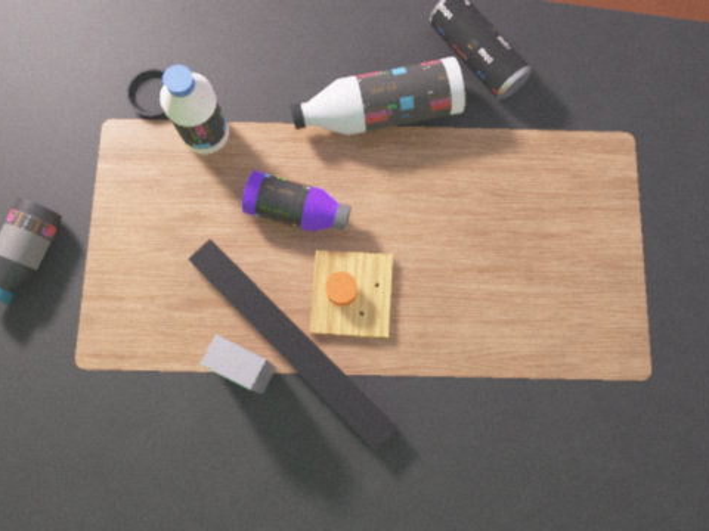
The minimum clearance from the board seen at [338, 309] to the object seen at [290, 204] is 2.1 cm.
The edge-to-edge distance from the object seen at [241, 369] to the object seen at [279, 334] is 1.3 cm.
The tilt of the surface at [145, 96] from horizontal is 1 degree.
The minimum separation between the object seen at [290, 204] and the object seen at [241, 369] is 14.5 cm.
